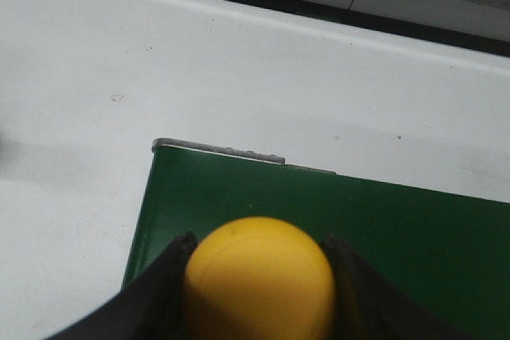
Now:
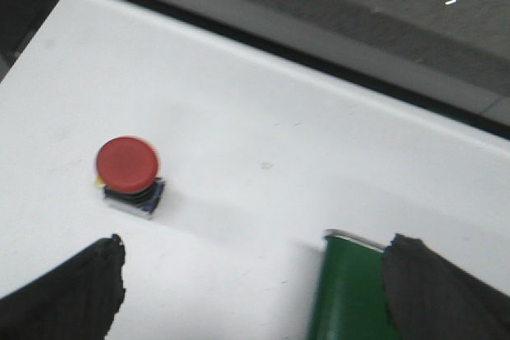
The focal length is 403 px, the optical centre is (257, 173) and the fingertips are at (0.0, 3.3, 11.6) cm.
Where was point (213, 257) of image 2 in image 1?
[59, 203]
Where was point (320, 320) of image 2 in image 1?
[144, 228]
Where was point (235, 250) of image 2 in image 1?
[85, 191]
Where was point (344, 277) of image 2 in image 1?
[170, 183]
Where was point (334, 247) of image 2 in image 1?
[160, 156]
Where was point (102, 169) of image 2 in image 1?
out of view
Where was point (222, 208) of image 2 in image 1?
[68, 150]
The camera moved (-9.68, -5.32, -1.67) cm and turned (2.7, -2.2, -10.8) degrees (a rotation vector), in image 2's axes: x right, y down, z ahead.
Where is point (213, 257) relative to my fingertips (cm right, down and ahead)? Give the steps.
Match in image 1: (59, 203)
Lens distortion: small
Corrected for the turn = (59, 203) rotated by (-2.7, 2.2, 10.8) degrees = (74, 186)
Parallax in x = 74 - 213 = -139 px
Pixels from centre = 74 - 257 = -183 px
Depth = (focal length * move right - pixels from centre * move ahead) / parallax = (403 * (-9.68) - (-183) * (-1.67)) / (-139) = (-3901.04 - 305.61) / (-139) = -4206.65 / (-139) = 30.3 cm
Right of the camera = (x - centre x) * depth / focal length = (213 - 257) * 30.3 / 403 = -3.3 cm
Down from the camera = (y - centre y) * depth / focal length = (257 - 173) * 30.3 / 403 = 6.3 cm
Offset = (right, down, depth) - fingertips = (-3.3, 6.3, 30.3) - (0.0, 3.3, 11.6) = (-3.3, 3.0, 18.7) cm
Would the fingertips close on that exact spot? no
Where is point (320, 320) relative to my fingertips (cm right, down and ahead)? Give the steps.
Match in image 1: (144, 228)
Lens distortion: small
Corrected for the turn = (144, 228) rotated by (-2.7, 2.2, 10.8) degrees = (150, 226)
Parallax in x = 150 - 320 = -170 px
Pixels from centre = 150 - 257 = -107 px
Depth = (focal length * move right - pixels from centre * move ahead) / parallax = (403 * (-9.68) - (-107) * (-1.67)) / (-170) = (-3901.04 - 178.69) / (-170) = -4079.73 / (-170) = 24.0 cm
Right of the camera = (x - centre x) * depth / focal length = (320 - 257) * 24.0 / 403 = 3.8 cm
Down from the camera = (y - centre y) * depth / focal length = (320 - 173) * 24.0 / 403 = 8.8 cm
Offset = (right, down, depth) - fingertips = (3.8, 8.8, 24.0) - (0.0, 3.3, 11.6) = (3.8, 5.5, 12.4) cm
Would the fingertips close on that exact spot? no
